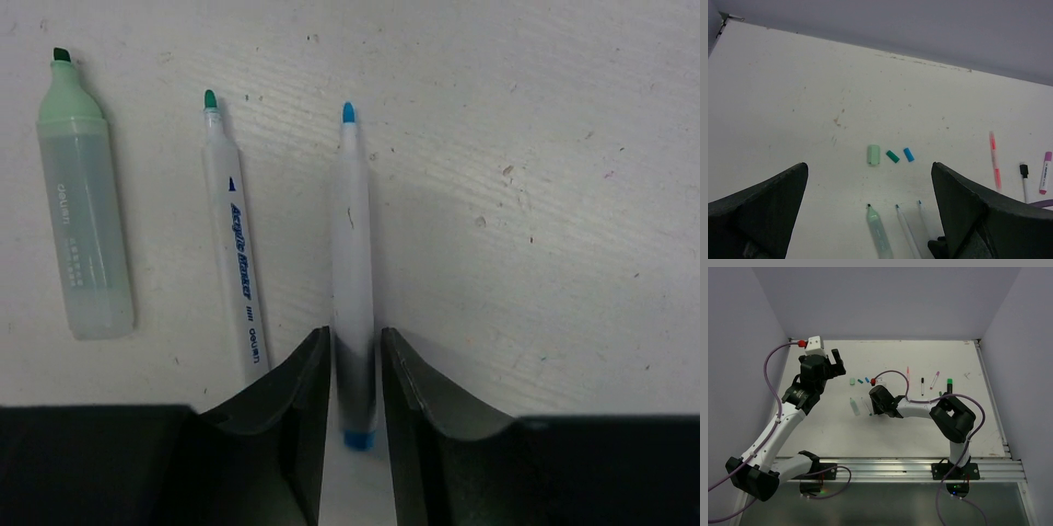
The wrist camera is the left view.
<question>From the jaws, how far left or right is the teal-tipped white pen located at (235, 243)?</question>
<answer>1.6 in to the left.</answer>
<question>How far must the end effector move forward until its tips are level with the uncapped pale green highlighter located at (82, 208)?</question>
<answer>1.2 in.</answer>
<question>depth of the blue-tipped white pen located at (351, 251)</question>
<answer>5.6 in.</answer>
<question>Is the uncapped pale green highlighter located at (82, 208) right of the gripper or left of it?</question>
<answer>Left.</answer>
